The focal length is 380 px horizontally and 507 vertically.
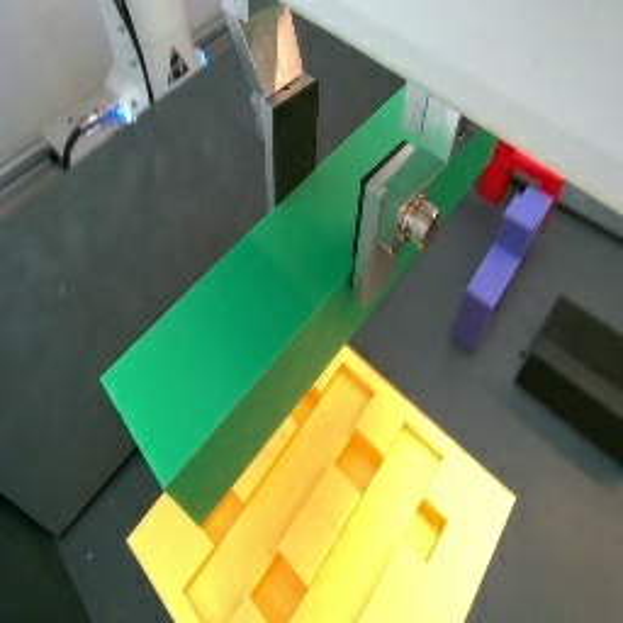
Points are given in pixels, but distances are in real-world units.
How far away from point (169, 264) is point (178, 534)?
21.0 centimetres

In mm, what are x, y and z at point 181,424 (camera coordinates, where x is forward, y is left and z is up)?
(118, 38, -26)

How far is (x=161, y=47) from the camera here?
511mm

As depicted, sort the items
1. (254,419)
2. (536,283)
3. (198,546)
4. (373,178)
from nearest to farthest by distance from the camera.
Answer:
(373,178)
(254,419)
(198,546)
(536,283)

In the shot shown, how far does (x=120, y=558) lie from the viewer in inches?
14.08

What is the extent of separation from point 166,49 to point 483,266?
45.8cm

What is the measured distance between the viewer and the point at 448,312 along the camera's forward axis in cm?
46.0

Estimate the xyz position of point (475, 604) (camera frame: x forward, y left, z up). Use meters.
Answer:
(0.323, -0.147, -0.187)

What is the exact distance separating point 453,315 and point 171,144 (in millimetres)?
357

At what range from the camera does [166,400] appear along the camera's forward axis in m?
0.12

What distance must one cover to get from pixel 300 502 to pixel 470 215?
0.38 m

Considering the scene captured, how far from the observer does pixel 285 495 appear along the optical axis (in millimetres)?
333

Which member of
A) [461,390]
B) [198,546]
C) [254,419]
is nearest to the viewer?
[254,419]

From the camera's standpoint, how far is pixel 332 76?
1.734ft

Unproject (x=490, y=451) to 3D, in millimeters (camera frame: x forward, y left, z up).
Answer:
(382, -188, -104)

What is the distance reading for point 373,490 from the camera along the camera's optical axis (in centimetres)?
33.0

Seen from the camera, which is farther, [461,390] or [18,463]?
[461,390]

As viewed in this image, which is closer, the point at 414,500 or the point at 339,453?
the point at 414,500

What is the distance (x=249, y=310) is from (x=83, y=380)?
0.31m

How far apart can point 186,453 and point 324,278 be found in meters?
0.07

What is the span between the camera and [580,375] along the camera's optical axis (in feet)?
1.33

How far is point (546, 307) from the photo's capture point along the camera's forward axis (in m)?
0.45
